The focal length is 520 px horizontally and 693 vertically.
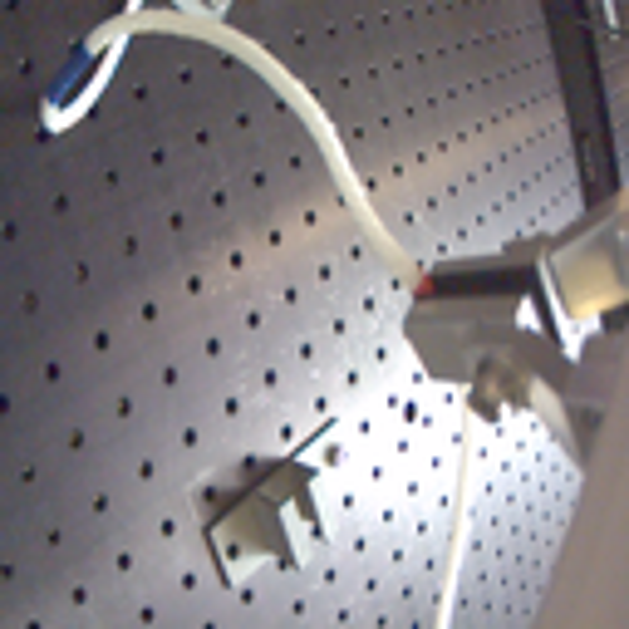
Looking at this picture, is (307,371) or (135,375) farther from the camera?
(307,371)

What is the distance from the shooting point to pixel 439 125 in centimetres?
34.5

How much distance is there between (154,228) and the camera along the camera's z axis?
0.755 feet

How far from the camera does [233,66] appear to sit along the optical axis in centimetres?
25.4

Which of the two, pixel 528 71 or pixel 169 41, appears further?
pixel 528 71

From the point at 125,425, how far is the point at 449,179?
0.247 meters

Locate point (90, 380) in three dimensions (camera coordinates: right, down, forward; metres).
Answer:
(-0.101, 0.021, 0.213)

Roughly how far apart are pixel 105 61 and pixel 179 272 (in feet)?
0.269

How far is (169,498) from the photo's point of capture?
0.235 meters

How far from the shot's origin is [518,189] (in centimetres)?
40.4

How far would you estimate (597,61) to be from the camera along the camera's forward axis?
1.741 feet

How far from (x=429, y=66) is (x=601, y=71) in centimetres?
32.7

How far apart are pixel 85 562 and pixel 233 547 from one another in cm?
7.8

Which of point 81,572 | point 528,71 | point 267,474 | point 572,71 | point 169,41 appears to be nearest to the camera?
point 81,572

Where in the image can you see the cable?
(326,135)

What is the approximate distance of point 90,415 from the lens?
8.37 inches

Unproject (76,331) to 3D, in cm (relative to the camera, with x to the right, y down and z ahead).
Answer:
(-10.6, 0.4, 20.9)

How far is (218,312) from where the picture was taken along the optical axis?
0.820 feet
